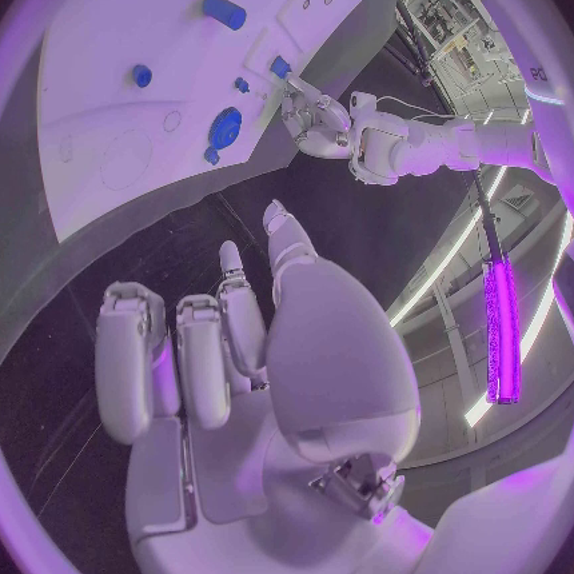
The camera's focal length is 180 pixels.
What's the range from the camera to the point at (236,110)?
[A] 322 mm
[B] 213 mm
[B]

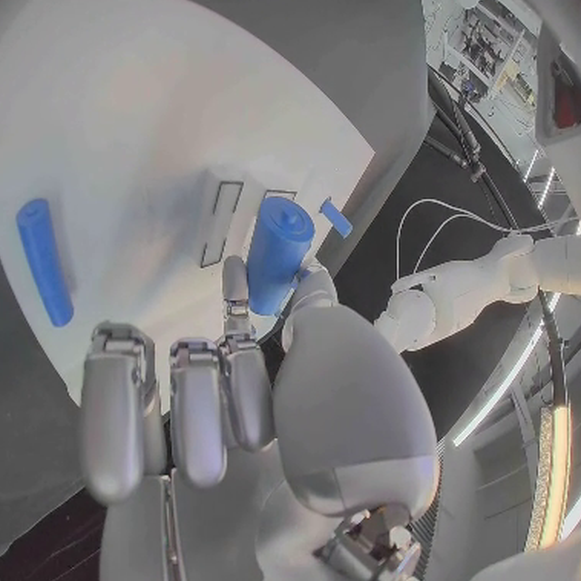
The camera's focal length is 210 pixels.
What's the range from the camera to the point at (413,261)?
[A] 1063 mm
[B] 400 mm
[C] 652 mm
[C]

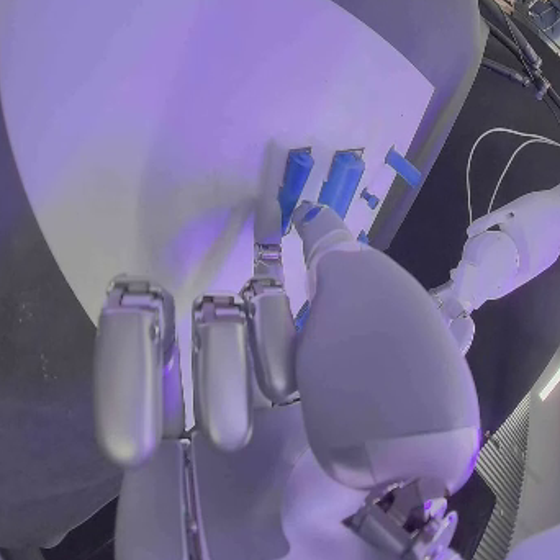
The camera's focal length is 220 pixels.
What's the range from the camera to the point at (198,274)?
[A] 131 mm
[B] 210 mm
[A]

